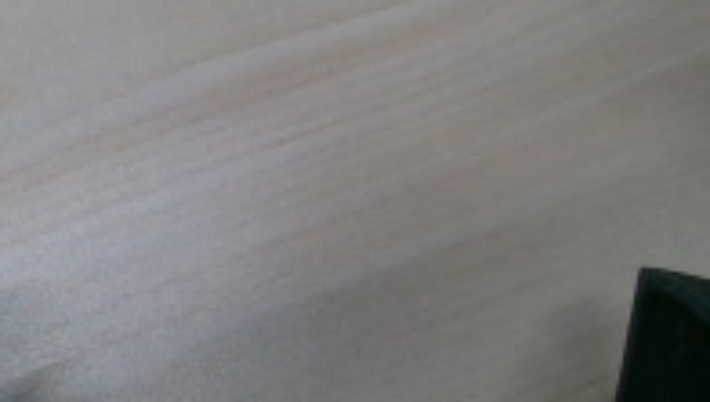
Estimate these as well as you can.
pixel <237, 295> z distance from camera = 5 in
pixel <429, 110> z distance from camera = 5 in
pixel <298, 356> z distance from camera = 4 in
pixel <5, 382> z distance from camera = 4 in
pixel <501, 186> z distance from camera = 5 in
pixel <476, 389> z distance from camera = 4 in
